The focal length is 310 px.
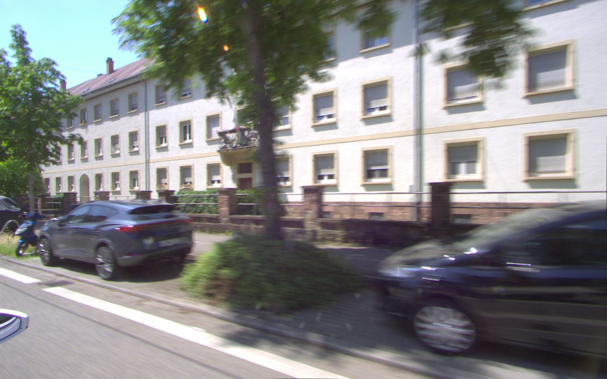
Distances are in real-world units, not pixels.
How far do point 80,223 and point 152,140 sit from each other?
18.6 meters

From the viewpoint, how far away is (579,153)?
35.0 ft

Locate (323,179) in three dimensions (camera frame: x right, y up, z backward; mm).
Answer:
(1022, 807, -16474)

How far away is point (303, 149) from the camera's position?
1646 centimetres

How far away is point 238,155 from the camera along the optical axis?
18.9 metres

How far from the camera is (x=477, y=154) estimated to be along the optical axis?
12.4m

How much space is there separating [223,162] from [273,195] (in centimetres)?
1423

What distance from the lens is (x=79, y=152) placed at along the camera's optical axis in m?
29.6

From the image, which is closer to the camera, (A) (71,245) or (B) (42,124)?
(A) (71,245)

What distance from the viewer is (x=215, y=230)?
37.0 ft

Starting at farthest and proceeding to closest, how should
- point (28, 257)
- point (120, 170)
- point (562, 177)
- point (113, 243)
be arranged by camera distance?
1. point (120, 170)
2. point (562, 177)
3. point (28, 257)
4. point (113, 243)

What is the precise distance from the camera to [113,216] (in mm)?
6184

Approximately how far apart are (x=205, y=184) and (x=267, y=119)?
1632cm

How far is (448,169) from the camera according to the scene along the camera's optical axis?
509 inches

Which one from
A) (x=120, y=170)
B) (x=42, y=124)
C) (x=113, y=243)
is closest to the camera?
(x=113, y=243)

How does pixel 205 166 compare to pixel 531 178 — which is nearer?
pixel 531 178

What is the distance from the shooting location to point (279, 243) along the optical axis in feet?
16.6

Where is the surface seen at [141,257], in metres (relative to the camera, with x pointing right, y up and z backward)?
(-3.12, -1.15, -5.98)

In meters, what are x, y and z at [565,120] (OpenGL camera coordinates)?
(9.15, 2.50, -10.85)

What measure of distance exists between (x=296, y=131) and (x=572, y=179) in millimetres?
11713

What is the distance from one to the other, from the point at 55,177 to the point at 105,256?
34580 millimetres

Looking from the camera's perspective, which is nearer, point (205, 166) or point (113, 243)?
point (113, 243)

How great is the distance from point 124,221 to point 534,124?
526 inches
